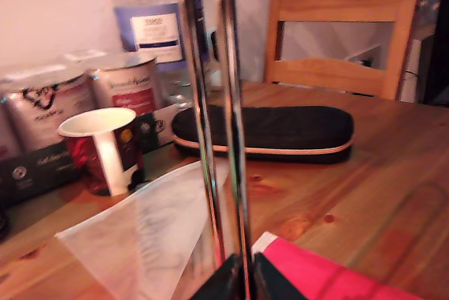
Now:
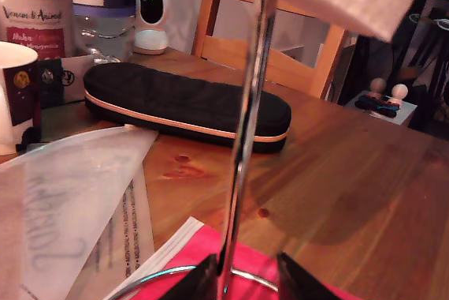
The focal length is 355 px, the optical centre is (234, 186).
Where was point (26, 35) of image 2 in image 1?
[126, 99]
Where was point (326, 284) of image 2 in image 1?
[390, 278]
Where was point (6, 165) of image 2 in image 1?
[122, 203]
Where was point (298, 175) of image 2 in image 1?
[365, 180]
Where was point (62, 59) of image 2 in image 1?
[154, 112]
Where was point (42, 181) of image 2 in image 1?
[149, 212]
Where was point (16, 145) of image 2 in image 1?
[128, 185]
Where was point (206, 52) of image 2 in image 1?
[277, 76]
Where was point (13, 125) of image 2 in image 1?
[124, 171]
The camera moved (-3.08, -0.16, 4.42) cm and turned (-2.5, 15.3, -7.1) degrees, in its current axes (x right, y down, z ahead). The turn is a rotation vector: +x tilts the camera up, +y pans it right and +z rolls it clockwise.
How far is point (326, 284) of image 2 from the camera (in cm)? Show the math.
Same point in image 1: (390, 278)
Lens distortion: small
Without the rotation = (390, 278) rotated by (2.5, -15.3, 7.1) degrees = (275, 267)
Shift in x = 275 - 326 = -51 px
Pixels from centre = 275 - 234 = 41 px
Depth = (focal length * move right - pixels from centre * move ahead) / shift = (355 * (-3.08) - 41 * 4.42) / (-51) = (-1093.4 - 181.22) / (-51) = -1274.62 / (-51) = 25.0 cm
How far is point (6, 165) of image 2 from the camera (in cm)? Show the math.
Same point in image 1: (122, 203)
Lens distortion: small
Without the rotation = (122, 203) rotated by (2.5, -15.3, 7.1) degrees = (5, 166)
Shift in x = 5 - 6 = -1 px, too small to triangulate
Depth ~ 30.4 cm
